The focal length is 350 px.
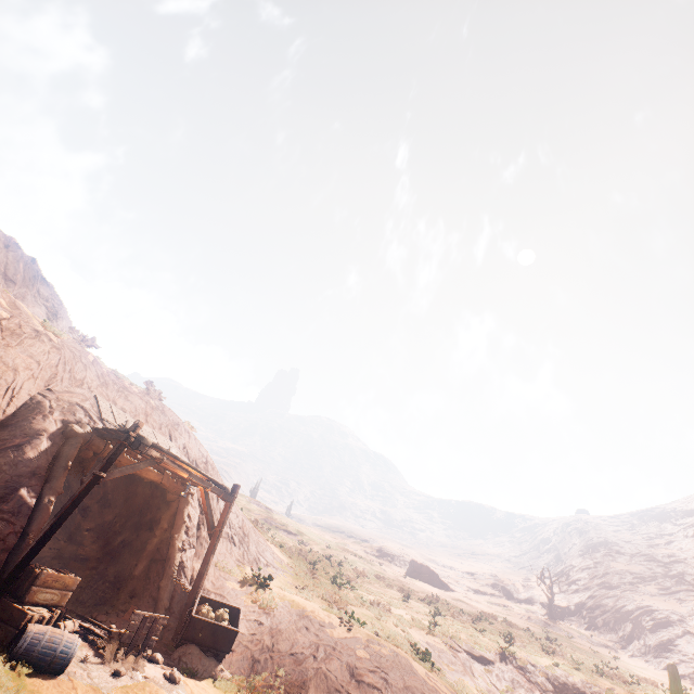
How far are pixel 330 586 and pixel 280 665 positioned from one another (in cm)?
900

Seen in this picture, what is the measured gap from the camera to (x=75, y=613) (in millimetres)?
9891

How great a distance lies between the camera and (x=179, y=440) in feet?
53.7

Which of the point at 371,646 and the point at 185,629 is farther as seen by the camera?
the point at 371,646

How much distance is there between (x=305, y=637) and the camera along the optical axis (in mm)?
11289

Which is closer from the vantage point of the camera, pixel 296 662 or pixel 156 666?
pixel 156 666

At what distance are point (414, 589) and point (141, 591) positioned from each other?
33814 millimetres

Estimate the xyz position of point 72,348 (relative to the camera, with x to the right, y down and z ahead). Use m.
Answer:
(-11.08, 0.07, 13.99)

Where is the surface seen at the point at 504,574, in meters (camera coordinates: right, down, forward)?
(29.19, 42.02, 64.19)

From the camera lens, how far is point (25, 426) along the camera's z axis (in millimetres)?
9570

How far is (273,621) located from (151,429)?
28.2ft

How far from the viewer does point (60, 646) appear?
680cm

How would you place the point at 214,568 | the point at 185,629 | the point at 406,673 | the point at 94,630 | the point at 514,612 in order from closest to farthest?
the point at 94,630 → the point at 185,629 → the point at 406,673 → the point at 214,568 → the point at 514,612

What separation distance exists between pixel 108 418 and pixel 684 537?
90.4 metres

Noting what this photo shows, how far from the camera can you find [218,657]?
1038 cm

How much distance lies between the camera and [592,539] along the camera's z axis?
2645 inches

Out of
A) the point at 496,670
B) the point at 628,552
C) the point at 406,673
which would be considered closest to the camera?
the point at 406,673

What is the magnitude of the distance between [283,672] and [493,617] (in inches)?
1216

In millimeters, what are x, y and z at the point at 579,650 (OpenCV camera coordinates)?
(21031, 27404, 31375)

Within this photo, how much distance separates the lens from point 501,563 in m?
73.8

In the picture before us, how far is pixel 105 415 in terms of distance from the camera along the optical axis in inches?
467

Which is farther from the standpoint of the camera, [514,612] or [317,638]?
[514,612]

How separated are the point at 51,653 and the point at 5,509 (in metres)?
3.51
